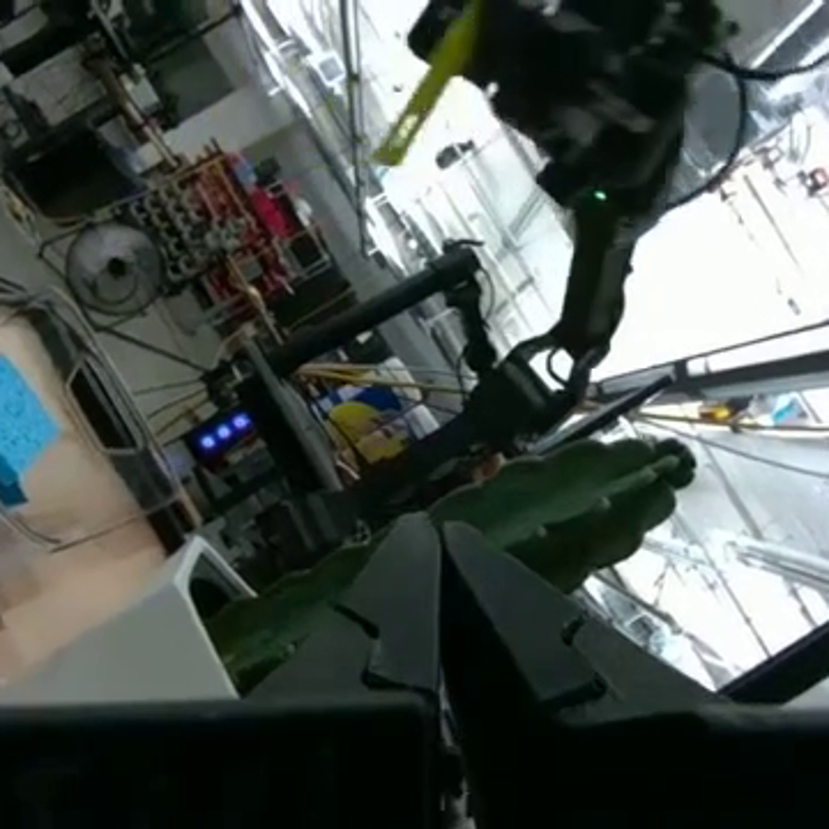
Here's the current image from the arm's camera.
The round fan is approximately 0.38 m in width.
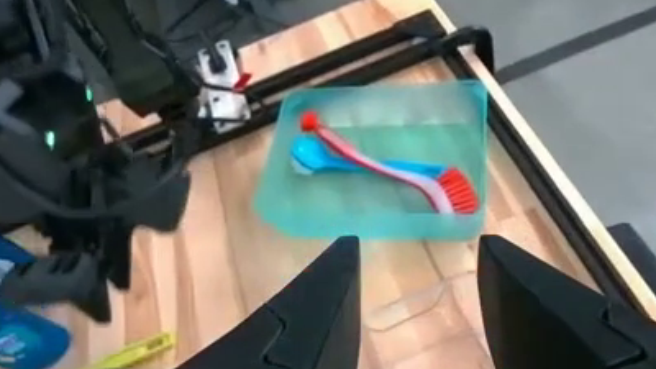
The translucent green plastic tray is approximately 0.25 m in width.
